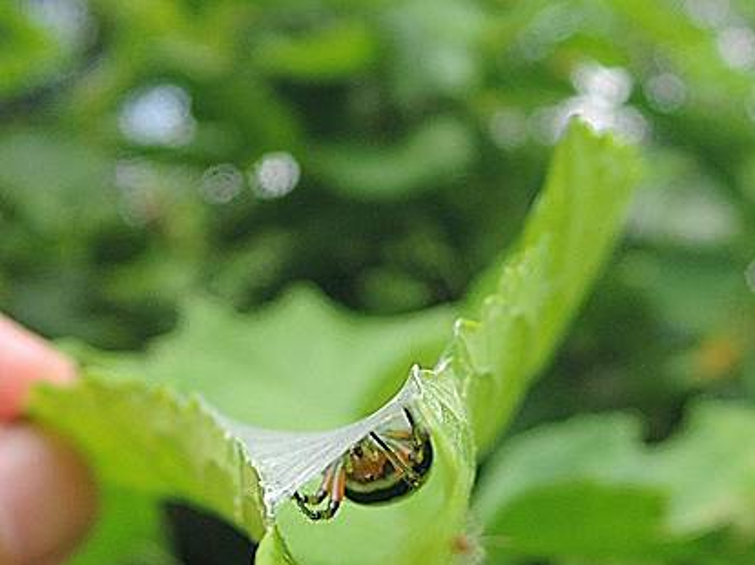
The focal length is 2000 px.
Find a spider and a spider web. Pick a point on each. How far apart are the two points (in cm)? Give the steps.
Spider: pixel (372, 471), depth ≈ 17.2 cm
Spider web: pixel (307, 447), depth ≈ 18.4 cm
Difference across the image ≈ 0.7 cm
Depth difference = 18.4 - 17.2 = 1.2 cm
Total distance = √(difference across the image² + depth difference²) = √(0.7² + 1.2²) = 1.4 cm
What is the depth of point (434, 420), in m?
0.167
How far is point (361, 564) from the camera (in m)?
0.177
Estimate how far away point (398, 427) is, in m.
0.169
